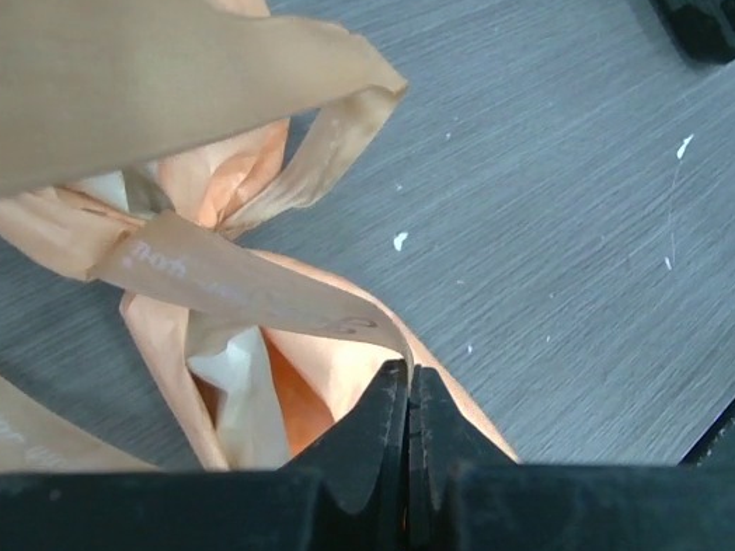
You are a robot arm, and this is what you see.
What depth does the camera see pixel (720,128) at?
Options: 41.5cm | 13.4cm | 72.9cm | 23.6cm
41.5cm
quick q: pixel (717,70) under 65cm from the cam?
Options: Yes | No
Yes
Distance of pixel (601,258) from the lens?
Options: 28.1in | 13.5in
13.5in
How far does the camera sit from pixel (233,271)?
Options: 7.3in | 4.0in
7.3in
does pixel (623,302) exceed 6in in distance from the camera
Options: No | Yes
Yes
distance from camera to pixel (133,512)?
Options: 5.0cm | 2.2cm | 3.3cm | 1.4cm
3.3cm
